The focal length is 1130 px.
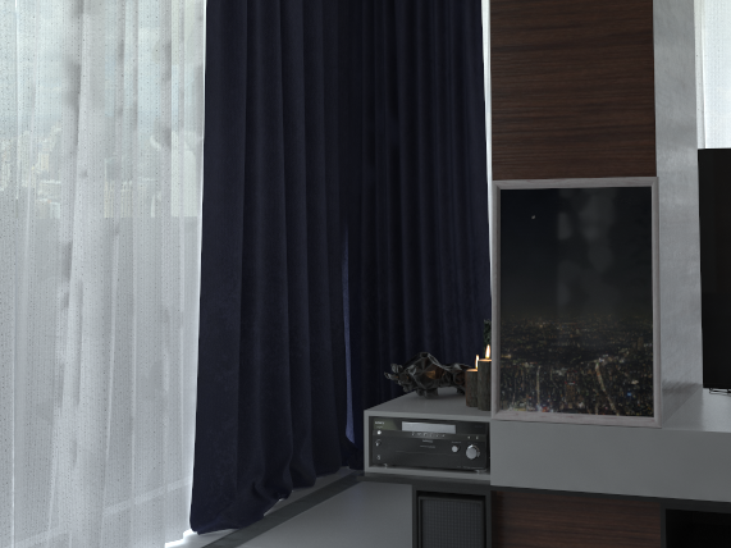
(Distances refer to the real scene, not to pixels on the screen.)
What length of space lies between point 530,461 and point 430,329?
1715 millimetres

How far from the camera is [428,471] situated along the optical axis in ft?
11.5

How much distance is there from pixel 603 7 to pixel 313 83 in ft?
6.04

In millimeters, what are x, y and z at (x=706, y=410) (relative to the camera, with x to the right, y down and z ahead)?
(1031, 415, 3401)

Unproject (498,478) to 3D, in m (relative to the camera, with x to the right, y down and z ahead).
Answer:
(0.39, 0.59, 3.34)

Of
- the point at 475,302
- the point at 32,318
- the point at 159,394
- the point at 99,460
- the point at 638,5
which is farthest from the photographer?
the point at 475,302

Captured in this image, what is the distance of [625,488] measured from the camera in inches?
125

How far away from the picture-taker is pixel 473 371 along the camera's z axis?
3567 mm

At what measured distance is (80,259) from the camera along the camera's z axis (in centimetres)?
352

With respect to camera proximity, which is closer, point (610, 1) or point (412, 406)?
point (610, 1)

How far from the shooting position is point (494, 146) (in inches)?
132

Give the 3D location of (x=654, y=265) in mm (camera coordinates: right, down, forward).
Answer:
(814, -21, 3140)

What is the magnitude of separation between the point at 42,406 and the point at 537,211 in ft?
5.01

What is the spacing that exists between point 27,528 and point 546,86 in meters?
1.94

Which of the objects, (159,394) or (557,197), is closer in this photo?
(557,197)

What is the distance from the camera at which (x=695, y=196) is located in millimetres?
3809

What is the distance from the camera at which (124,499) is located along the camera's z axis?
3.75 m

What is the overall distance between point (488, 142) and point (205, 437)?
68.0 inches

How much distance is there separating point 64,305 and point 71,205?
0.29 metres

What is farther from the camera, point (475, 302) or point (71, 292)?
point (475, 302)

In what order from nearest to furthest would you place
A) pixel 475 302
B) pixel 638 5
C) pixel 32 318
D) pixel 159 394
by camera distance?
pixel 638 5
pixel 32 318
pixel 159 394
pixel 475 302

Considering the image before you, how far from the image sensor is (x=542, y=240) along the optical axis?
329cm

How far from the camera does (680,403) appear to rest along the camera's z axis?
3.47 meters
